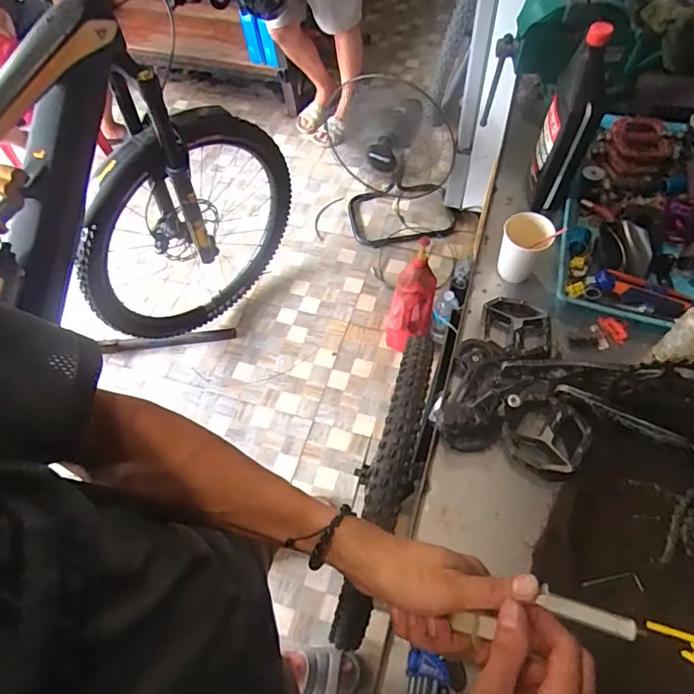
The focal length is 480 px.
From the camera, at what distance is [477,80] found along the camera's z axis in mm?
1661

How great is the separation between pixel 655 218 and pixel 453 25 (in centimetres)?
137.6

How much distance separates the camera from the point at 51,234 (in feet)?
2.923

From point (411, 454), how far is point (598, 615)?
357 mm

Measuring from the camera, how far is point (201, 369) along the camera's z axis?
1.762 metres

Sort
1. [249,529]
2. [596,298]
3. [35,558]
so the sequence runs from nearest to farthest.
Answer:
[35,558]
[249,529]
[596,298]

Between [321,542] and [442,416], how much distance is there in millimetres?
285

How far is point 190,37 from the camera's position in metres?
2.344

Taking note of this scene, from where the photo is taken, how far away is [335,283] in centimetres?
194.7

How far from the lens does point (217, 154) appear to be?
229.7 cm

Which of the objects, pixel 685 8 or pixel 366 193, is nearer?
pixel 685 8

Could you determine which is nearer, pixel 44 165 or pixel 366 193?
pixel 44 165

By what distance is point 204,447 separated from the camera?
40.6cm

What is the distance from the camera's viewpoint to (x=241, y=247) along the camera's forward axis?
69.66 inches

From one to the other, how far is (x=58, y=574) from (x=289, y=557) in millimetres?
1274

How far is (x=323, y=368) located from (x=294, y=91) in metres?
1.507

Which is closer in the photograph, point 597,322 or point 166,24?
point 597,322

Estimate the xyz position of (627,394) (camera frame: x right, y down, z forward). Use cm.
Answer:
(35.8, 6.0, 60.9)

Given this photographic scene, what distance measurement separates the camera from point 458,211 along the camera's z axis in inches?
81.60

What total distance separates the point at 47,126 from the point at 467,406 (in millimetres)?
810

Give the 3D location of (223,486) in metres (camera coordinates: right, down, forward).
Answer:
(-0.104, 0.118, 0.400)

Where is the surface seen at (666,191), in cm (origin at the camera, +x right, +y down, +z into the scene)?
(54.6, -26.5, 81.4)

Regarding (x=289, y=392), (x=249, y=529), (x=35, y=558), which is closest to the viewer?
(x=35, y=558)
